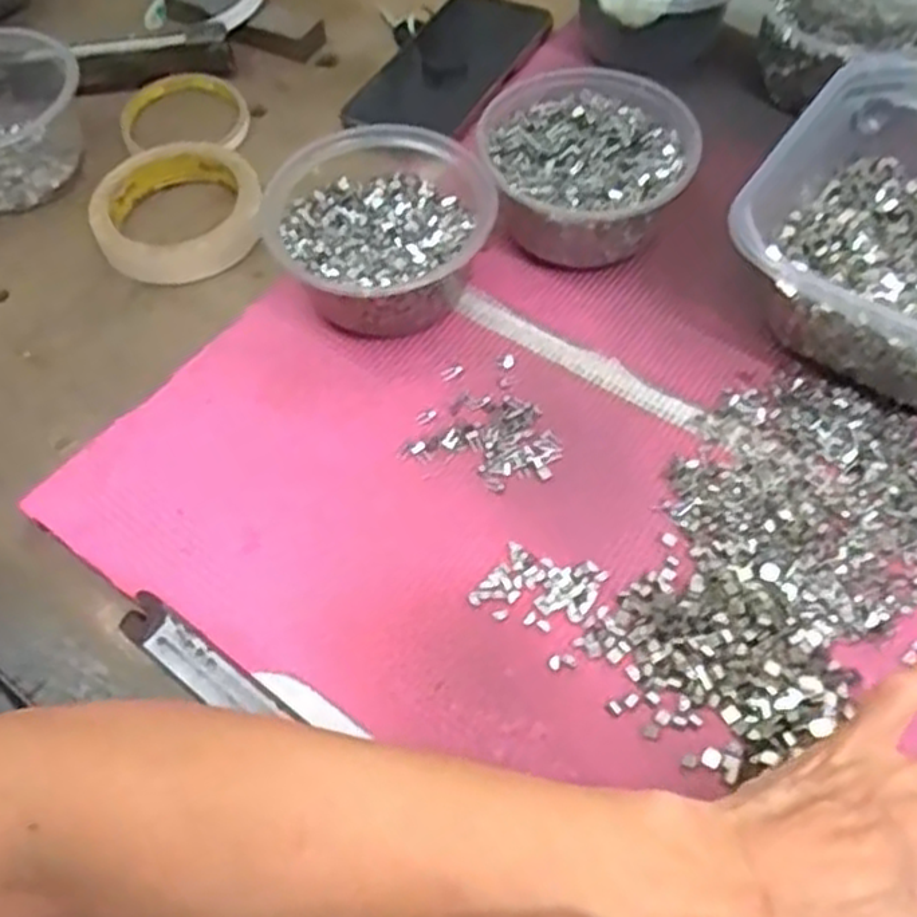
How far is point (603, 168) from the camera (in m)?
0.478
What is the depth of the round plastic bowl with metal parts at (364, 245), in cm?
48.5
